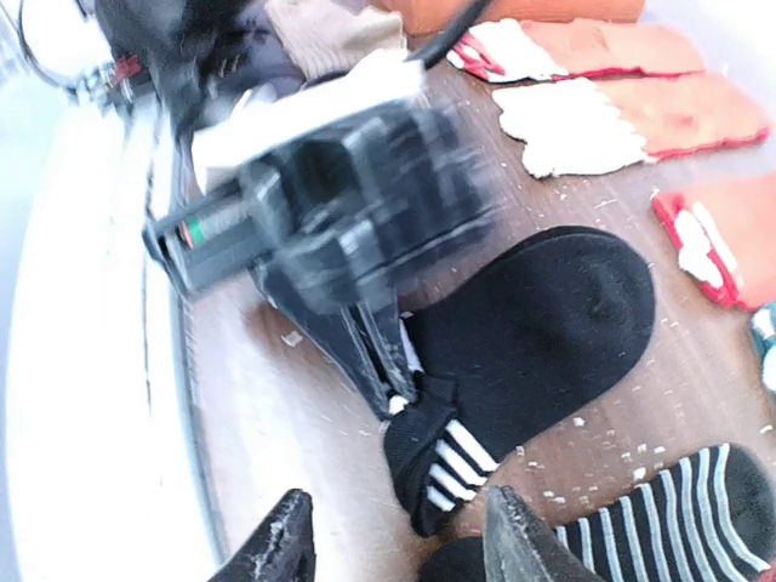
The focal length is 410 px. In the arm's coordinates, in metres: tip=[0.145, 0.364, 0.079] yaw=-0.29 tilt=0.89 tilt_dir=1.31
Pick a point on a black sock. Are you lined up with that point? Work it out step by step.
Black sock: at (548, 326)
Where the gripper would land if it went straight down: (407, 502)
Error right in the picture ≈ 0.066 m
Error up in the picture ≈ 0.072 m
Picture right, in the arm's axes = (cos(yaw), sin(yaw)) = (cos(-0.29), sin(-0.29)) = (0.958, -0.286)
Picture up, in the arm's axes = (-sin(yaw), cos(yaw)) = (0.286, 0.958)
Move = error right × picture right + error up × picture up = 0.066 × (0.958, -0.286) + 0.072 × (0.286, 0.958) = (0.084, 0.050) m
Goal = tip + move = (0.145, 0.364) + (0.084, 0.050) = (0.229, 0.414) m
Length of the move = √(0.084² + 0.050²) = 0.098 m
Lined up (within 0.02 m)? 0.098 ≥ 0.02, so no
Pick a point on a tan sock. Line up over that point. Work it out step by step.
Tan sock: at (324, 36)
Where the gripper would land if it went straight down: (407, 502)
Error right in the picture ≈ -0.056 m
Error up in the picture ≈ 0.325 m
Picture right, in the arm's axes = (cos(yaw), sin(yaw)) = (cos(-0.29), sin(-0.29)) = (0.958, -0.286)
Picture up, in the arm's axes = (-sin(yaw), cos(yaw)) = (0.286, 0.958)
Move = error right × picture right + error up × picture up = -0.056 × (0.958, -0.286) + 0.325 × (0.286, 0.958) = (0.039, 0.327) m
Goal = tip + move = (0.145, 0.364) + (0.039, 0.327) = (0.184, 0.691) m
Length of the move = √(0.039² + 0.327²) = 0.329 m
Lined up already (within 0.02 m)? 0.329 ≥ 0.02, so no
